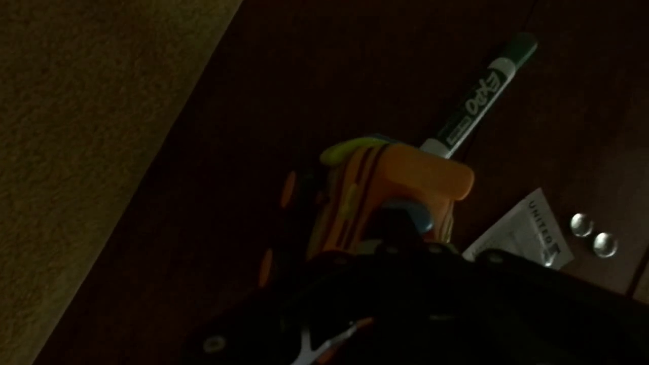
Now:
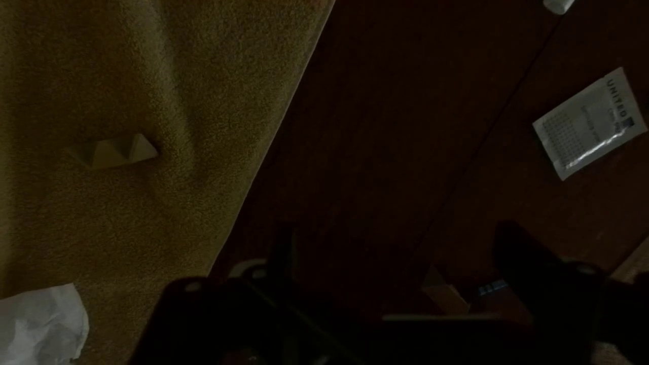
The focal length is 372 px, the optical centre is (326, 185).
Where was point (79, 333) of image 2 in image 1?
out of view
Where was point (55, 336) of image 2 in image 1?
out of view
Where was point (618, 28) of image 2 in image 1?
[530, 146]
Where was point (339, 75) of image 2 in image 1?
[202, 189]
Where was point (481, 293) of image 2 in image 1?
out of view
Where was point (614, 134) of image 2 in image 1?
[544, 263]
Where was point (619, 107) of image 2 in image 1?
[544, 232]
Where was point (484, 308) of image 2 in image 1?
out of view
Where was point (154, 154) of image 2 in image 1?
out of view
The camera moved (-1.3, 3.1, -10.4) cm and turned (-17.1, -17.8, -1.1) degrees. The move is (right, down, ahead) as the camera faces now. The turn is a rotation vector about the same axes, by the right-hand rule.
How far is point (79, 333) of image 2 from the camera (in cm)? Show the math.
In image 1: out of view, so can't triangulate
Depth by eye ≈ 35.5 cm
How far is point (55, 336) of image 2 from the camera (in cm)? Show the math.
In image 1: out of view, so can't triangulate
Depth by eye ≈ 34.9 cm
